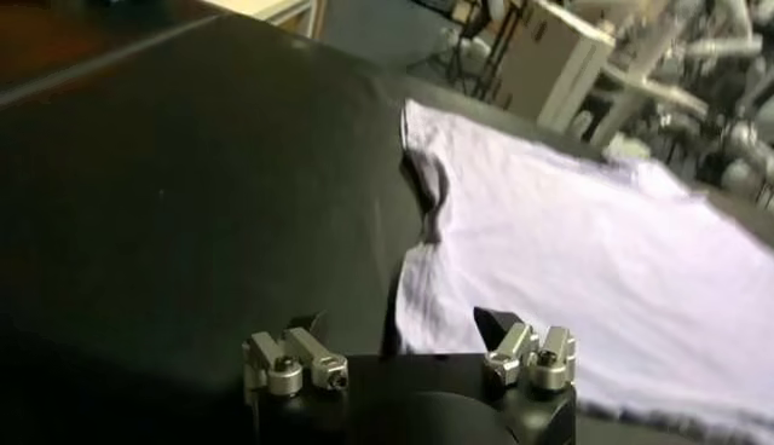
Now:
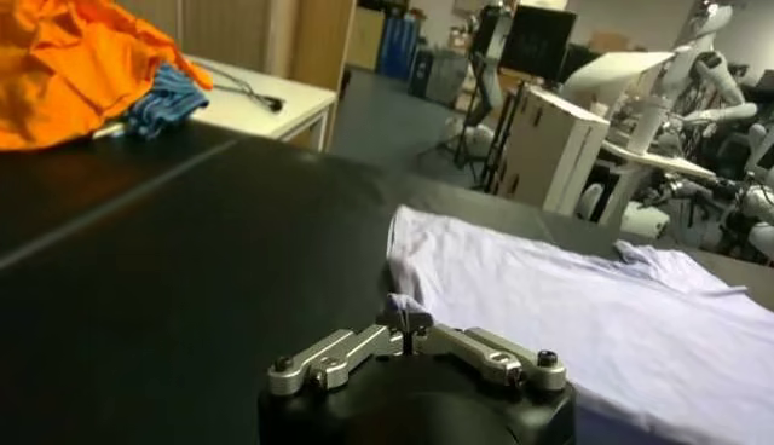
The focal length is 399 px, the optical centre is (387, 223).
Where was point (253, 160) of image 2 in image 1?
[239, 39]
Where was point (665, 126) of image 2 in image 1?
[668, 54]
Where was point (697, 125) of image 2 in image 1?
[697, 58]
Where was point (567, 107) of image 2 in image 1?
[574, 22]
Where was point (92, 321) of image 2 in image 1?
[75, 182]
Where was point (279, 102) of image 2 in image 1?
out of view
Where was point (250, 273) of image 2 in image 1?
[242, 152]
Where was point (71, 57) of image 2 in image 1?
out of view
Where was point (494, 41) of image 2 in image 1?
out of view
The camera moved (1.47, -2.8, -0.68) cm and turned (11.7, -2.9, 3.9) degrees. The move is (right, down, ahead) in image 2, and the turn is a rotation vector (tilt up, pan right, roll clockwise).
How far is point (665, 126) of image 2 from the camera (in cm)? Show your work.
Same point in image 1: (668, 54)
Lens distortion: small
Corrected for the turn = (668, 54) rotated by (-11.7, 2.9, -3.9) degrees = (670, 121)
Shift in x = 670 - 665 = 5 px, too small to triangulate
Estimated depth ≈ 238.1 cm
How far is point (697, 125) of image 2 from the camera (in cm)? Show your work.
Same point in image 1: (697, 58)
Lens distortion: small
Corrected for the turn = (697, 58) rotated by (-11.7, 2.9, -3.9) degrees = (699, 122)
Shift in y = 122 - 125 = -3 px, too small to triangulate
Estimated depth ≈ 238.4 cm
